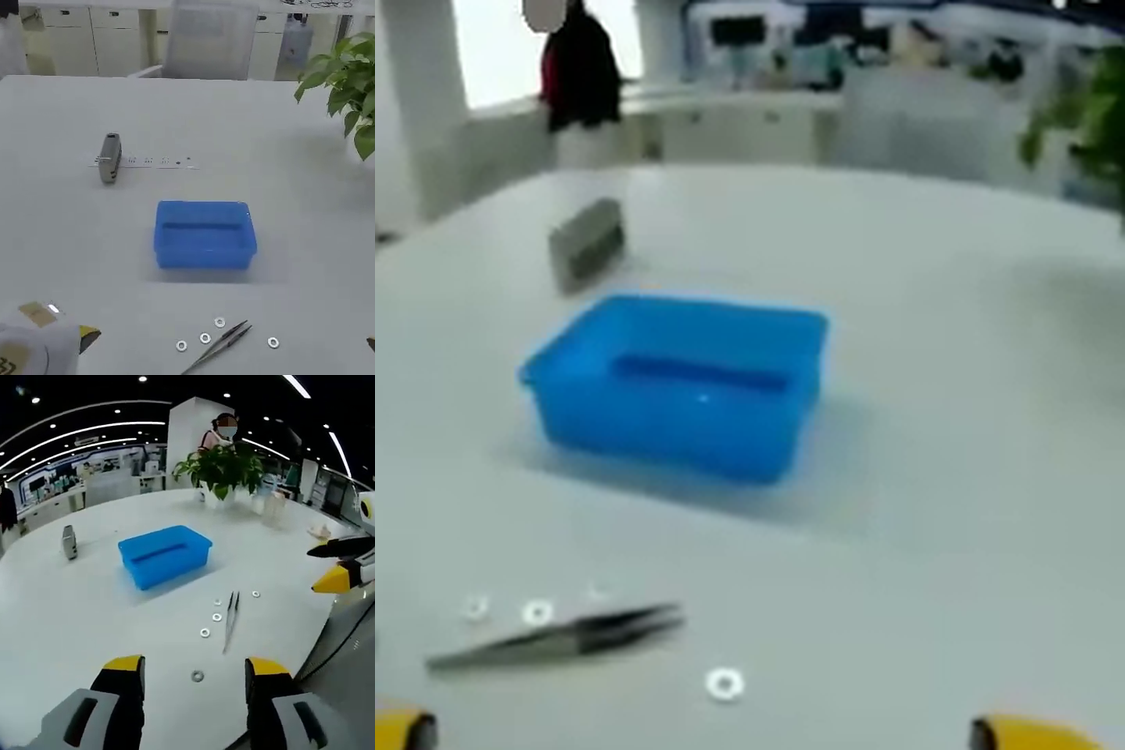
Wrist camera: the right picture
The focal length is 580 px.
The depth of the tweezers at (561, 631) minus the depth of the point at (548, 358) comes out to -12.2cm.
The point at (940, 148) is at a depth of 152.6cm.
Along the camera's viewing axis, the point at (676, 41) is 512.2cm out.
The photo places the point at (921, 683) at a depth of 21.4cm.
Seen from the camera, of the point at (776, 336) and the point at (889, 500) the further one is the point at (776, 336).
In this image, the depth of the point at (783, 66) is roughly 491.3cm.
